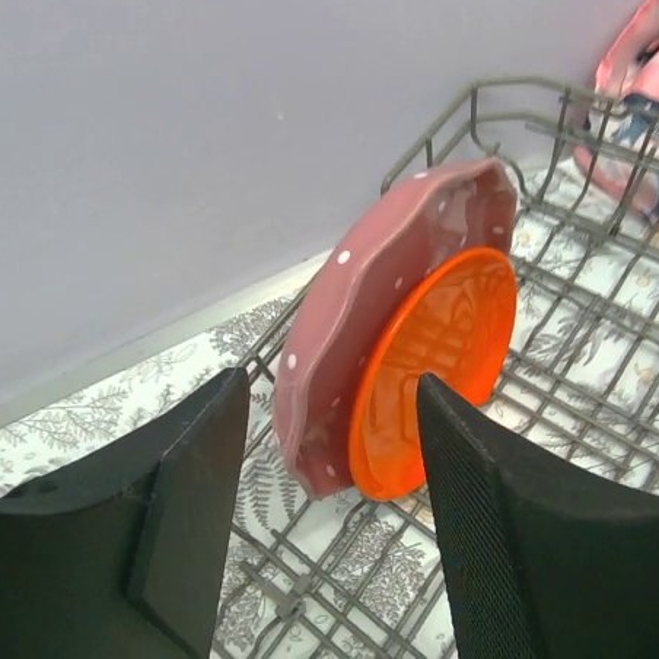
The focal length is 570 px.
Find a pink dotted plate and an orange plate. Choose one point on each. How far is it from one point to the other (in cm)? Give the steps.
Pink dotted plate: at (454, 207), depth ≈ 27.8 cm
Orange plate: at (451, 330), depth ≈ 31.2 cm
Gap in the image plane ≈ 6.1 cm
Depth gap = 31.2 - 27.8 = 3.4 cm
Straight-line distance = √(gap in the image plane² + depth gap²) = √(6.1² + 3.4²) = 7.0 cm
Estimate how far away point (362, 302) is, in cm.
23.0
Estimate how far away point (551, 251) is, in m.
0.426
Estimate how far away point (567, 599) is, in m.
0.056
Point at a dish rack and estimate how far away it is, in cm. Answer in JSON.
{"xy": [658, 368], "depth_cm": 37.2}
